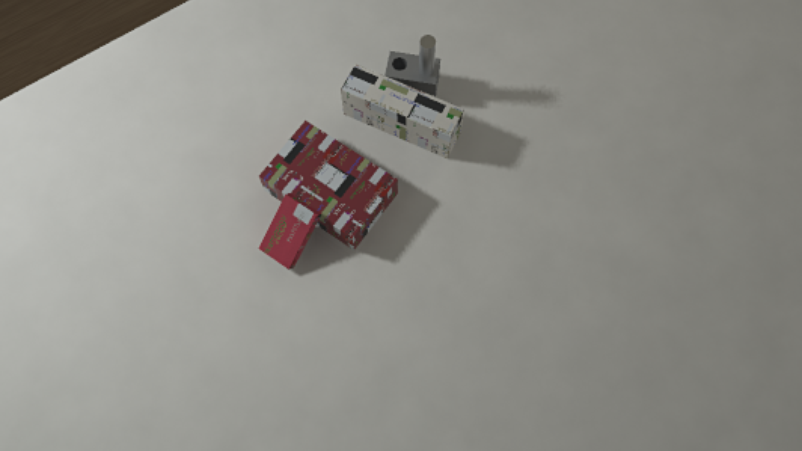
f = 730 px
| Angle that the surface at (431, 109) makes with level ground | 0 degrees |
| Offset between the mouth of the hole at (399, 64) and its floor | 0.9 inches |
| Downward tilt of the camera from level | 68 degrees |
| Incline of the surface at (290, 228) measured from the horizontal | 34 degrees |
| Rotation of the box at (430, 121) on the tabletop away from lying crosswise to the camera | 26 degrees |
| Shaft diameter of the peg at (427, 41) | 0.7 inches |
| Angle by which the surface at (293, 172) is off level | 0 degrees |
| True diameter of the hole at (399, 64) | 0.7 inches |
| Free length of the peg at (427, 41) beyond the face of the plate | 2.2 inches |
